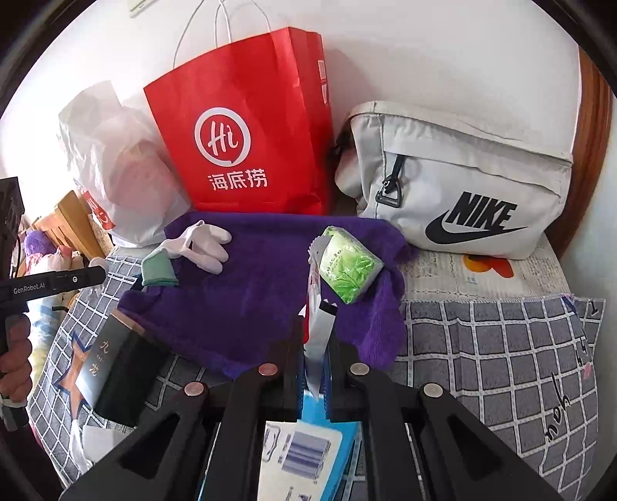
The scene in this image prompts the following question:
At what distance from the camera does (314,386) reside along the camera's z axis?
0.10 meters

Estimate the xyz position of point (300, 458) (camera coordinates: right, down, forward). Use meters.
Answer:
(-0.008, 0.124, 0.112)

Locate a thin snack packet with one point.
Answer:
[314,278]

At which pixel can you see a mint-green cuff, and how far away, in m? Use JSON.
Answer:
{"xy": [159, 269], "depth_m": 0.255}

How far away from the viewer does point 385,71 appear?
24.6 cm

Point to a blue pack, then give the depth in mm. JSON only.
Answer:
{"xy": [304, 443], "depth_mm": 119}

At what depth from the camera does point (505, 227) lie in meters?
0.22

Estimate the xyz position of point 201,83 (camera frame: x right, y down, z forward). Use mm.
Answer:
(-132, -211, 197)

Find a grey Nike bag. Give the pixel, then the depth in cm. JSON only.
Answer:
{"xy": [462, 185], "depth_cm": 21.4}

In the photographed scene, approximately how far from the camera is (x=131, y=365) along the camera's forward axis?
0.18m

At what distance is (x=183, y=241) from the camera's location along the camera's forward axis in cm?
27.7

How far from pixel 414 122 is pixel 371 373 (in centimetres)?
24.4

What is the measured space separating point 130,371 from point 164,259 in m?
0.14

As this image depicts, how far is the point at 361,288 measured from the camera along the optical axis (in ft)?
0.76

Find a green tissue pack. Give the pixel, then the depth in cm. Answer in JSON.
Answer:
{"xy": [347, 269], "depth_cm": 23.5}

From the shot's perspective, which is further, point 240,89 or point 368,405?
point 240,89

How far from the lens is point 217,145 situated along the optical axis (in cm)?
26.2

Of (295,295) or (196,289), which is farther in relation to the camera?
(196,289)

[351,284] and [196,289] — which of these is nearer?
[351,284]

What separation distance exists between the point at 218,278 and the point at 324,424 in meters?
0.23

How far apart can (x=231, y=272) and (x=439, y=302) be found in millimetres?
259

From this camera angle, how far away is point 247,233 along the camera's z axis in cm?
33.7
